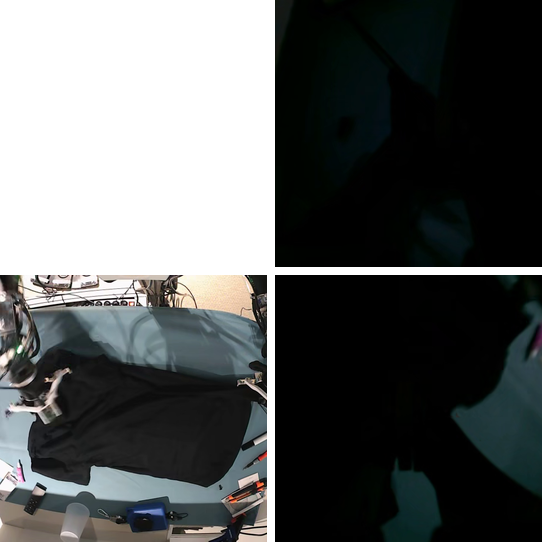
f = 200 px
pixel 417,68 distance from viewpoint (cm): 17.0
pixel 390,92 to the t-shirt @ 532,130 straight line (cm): 11.7
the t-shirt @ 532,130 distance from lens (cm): 13.8
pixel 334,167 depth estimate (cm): 17.8
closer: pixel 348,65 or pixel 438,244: pixel 438,244
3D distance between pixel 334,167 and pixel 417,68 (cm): 10.7
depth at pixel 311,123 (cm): 18.5
